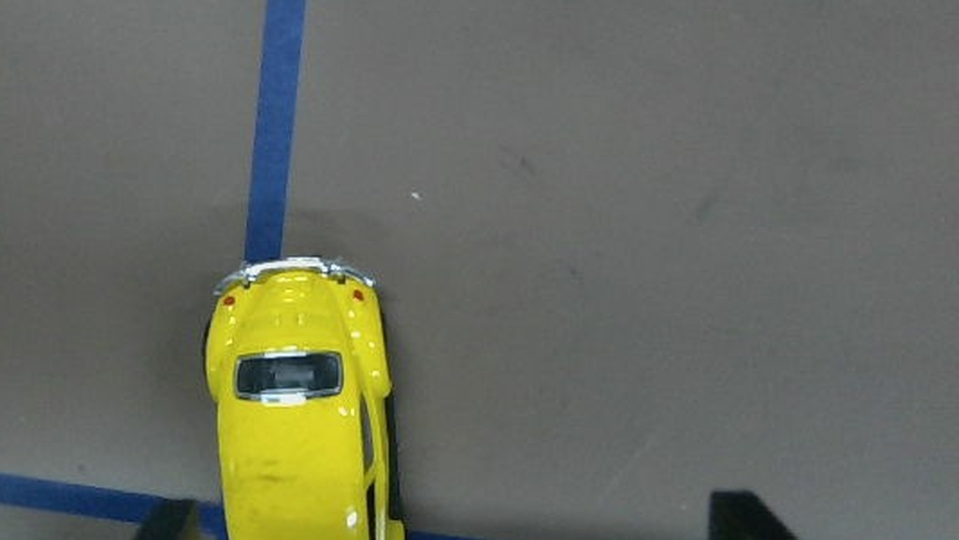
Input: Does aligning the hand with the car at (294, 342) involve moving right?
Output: no
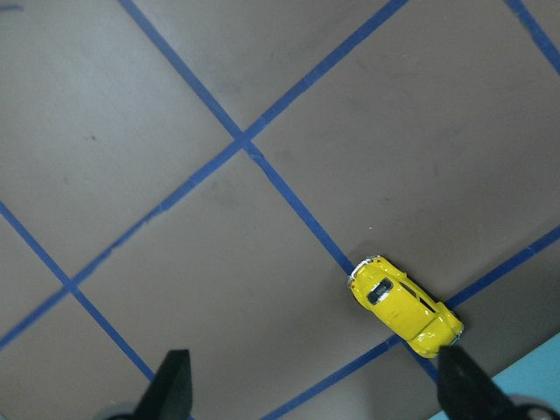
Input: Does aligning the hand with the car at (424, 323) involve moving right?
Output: yes
